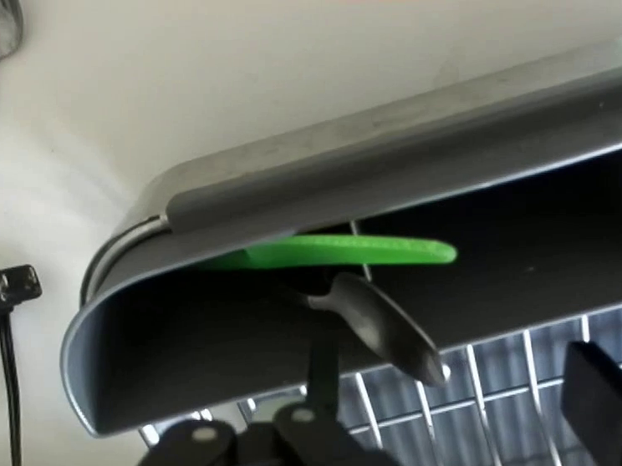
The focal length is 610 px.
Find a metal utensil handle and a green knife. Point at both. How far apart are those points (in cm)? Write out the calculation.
Metal utensil handle: at (380, 326), depth ≈ 18.0 cm
Green knife: at (346, 251), depth ≈ 17.8 cm
Gap in the image plane ≈ 2.4 cm
Depth gap = 18.0 − 17.8 = 0.2 cm
Total distance = √(gap in the image plane² + depth gap²) = √(2.4² + 0.2²) = 2.4 cm
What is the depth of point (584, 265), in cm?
20.0
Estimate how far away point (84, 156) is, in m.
0.32
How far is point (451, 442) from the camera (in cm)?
35.6
